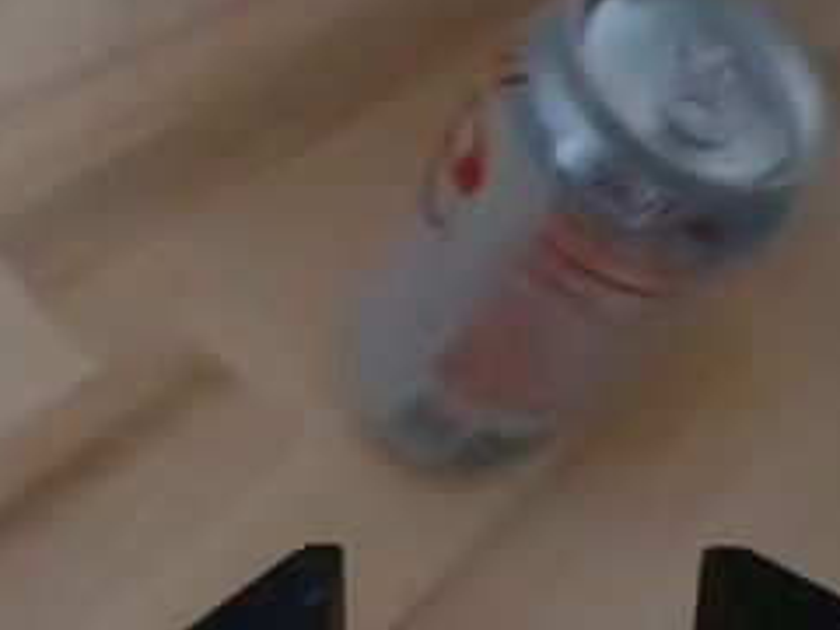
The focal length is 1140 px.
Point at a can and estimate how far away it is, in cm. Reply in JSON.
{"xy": [631, 152], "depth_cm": 19.8}
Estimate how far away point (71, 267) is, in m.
0.28
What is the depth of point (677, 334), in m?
0.35
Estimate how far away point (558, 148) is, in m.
0.20
